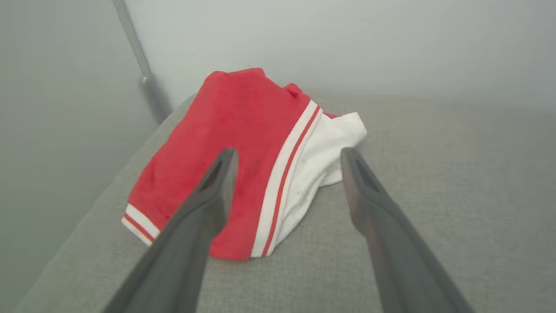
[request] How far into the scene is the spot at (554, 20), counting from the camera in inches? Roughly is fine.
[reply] 15 inches
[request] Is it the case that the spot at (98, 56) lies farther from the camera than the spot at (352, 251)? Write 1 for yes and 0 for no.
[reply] 1
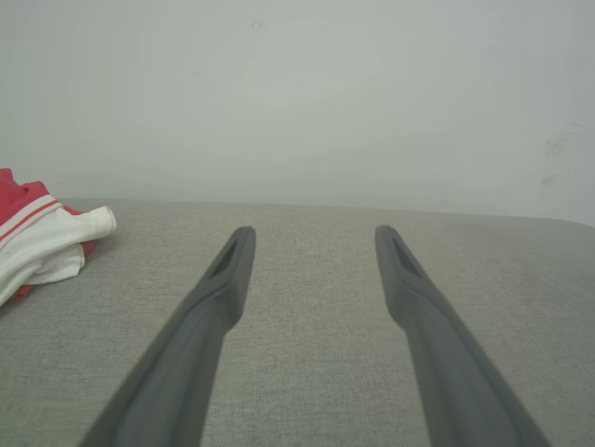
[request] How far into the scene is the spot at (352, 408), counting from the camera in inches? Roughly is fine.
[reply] 8 inches
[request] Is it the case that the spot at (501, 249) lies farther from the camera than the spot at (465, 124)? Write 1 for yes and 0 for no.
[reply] 0
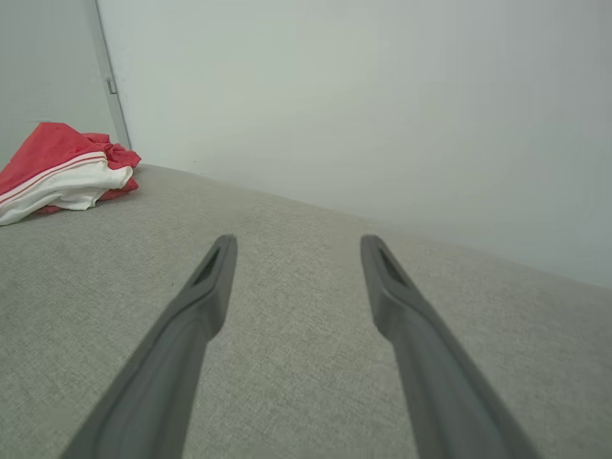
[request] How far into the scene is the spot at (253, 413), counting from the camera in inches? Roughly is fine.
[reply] 7 inches
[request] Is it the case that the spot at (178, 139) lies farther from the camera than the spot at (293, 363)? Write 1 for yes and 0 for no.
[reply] 1
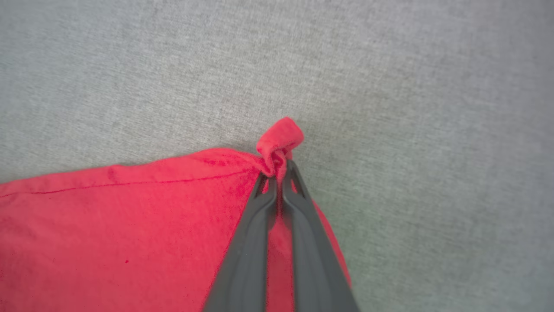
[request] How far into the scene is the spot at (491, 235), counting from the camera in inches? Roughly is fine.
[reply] 4 inches
